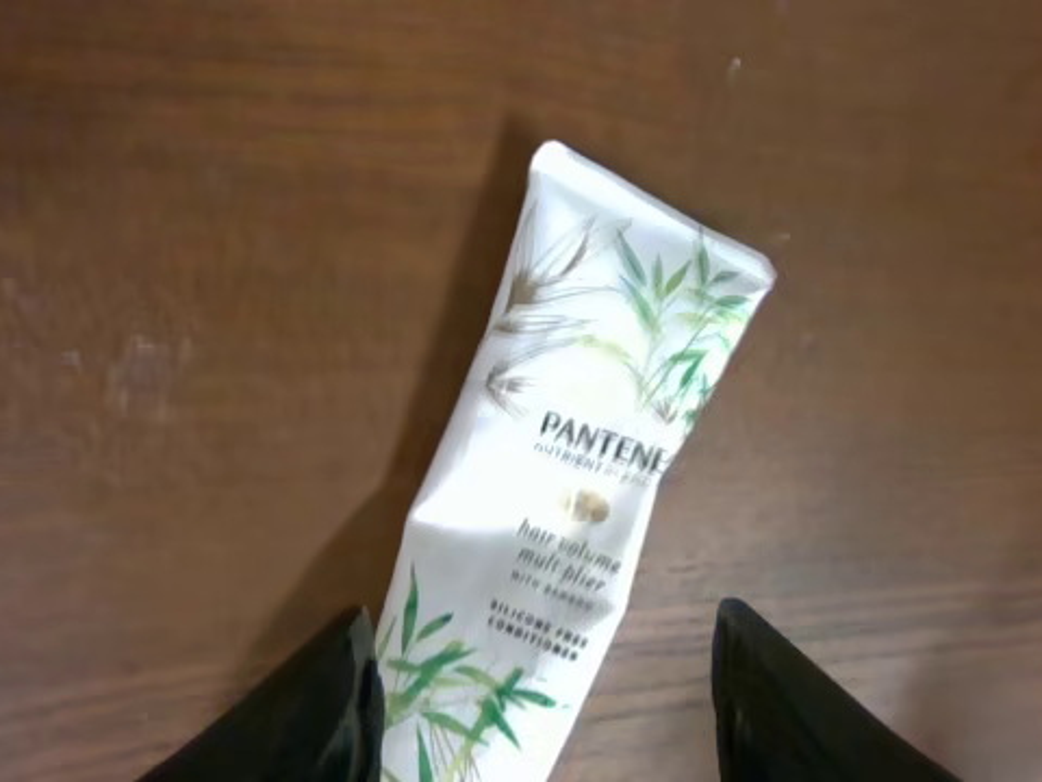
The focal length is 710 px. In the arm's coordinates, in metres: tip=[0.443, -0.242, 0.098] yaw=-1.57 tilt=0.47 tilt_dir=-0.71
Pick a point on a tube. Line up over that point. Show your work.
Tube: at (630, 289)
Spot straight below the gripper: (445, 500)
Gap right in the image ≈ 0.046 m
Gap up in the image ≈ 0.051 m
Image right, in the arm's axes = (cos(yaw), sin(yaw)) = (cos(-1.57), sin(-1.57)) = (0.001, -1.000)
Image up, in the arm's axes = (-sin(yaw), cos(yaw)) = (1.000, 0.001)
Move = gap right × image right + gap up × image up = 0.046 × (0.001, -1.000) + 0.051 × (1.000, 0.001) = (0.051, -0.046) m
Target = tip + move = (0.443, -0.242) + (0.051, -0.046) = (0.494, -0.288) m
Distance to move = √(0.051² + (-0.046)²) = 0.069 m
Lined up before moving (within 0.02 m)? 0.069 ≥ 0.02, so no
